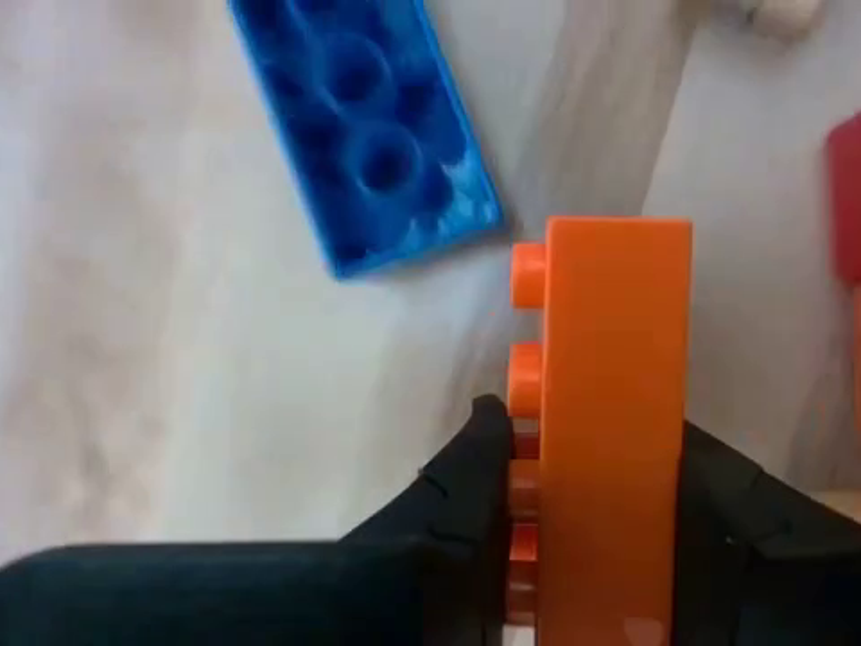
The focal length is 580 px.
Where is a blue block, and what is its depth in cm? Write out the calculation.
Pixel: (368, 113)
Opposite edges: (284, 145), (450, 82)
Apparent span = sqrt((450 - 284)^2 + (145 - 82)^2) = 178 px
Actual span: about 3.1 cm
Depth = focal length * actual span / apparent span = 580 * 3.1 / 178 = 10.1 cm
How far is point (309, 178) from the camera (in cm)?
10.0
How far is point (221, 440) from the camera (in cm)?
12.6
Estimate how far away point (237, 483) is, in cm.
12.6
